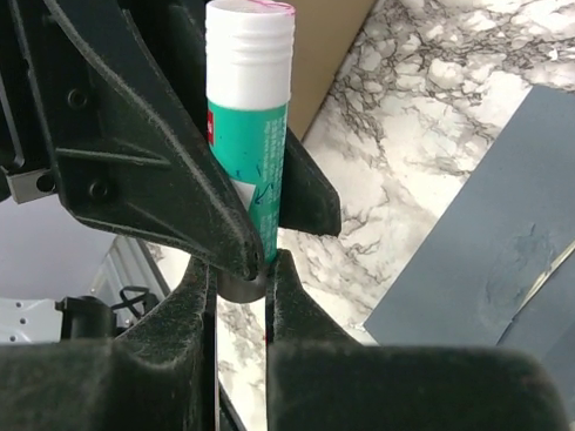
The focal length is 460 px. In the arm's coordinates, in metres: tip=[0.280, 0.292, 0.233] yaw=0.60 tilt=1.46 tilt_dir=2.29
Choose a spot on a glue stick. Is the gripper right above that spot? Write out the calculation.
Glue stick: pixel (248, 31)
Going straight down, the gripper lands at: (253, 259)
Gap right in the picture ≈ 0.056 m
Gap up in the picture ≈ 0.018 m
Picture right, in the arm's axes = (cos(yaw), sin(yaw)) = (cos(0.60), sin(0.60)) = (0.825, 0.565)
Picture up, in the arm's axes = (-sin(yaw), cos(yaw)) = (-0.565, 0.825)
Move = gap right · picture right + gap up · picture up = 0.056 · (0.825, 0.565) + 0.018 · (-0.565, 0.825) = (0.036, 0.046) m
Goal = tip + move = (0.280, 0.292) + (0.036, 0.046) = (0.316, 0.338) m
Distance to move = √(0.036² + 0.046²) = 0.058 m
Lined up (within 0.02 m)? 0.058 ≥ 0.02, so no
